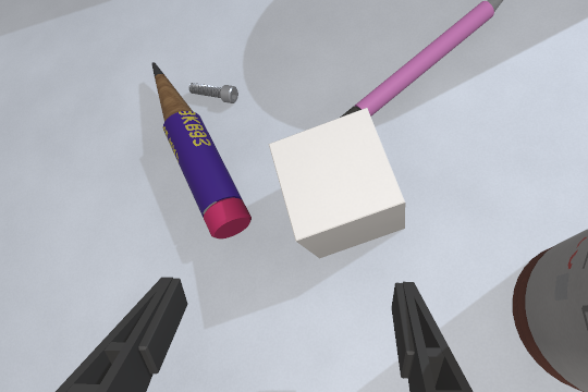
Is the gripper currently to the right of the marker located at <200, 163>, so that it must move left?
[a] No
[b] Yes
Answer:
b
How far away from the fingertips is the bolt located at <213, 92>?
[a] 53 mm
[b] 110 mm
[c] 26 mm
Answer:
b
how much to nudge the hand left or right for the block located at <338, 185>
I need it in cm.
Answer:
Right: 1.3 cm
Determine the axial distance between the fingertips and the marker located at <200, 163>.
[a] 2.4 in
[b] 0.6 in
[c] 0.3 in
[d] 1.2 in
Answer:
a
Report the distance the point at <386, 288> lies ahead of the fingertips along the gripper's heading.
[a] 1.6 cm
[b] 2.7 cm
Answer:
b
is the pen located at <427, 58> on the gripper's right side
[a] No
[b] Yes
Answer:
b
